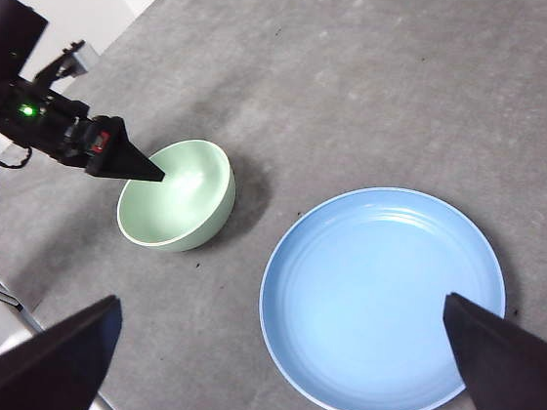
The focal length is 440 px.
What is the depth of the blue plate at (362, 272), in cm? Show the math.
Physical size: about 19.9 cm
Opposite edges: (322, 405), (434, 198)
Apparent size = sqrt((434 - 322)^2 + (405 - 198)^2) = 235 px
Depth = focal length * physical size / apparent size = 440 * 19.9 / 235 = 37.3 cm
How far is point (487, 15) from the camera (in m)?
0.526
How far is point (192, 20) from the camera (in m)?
0.762
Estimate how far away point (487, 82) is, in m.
0.472
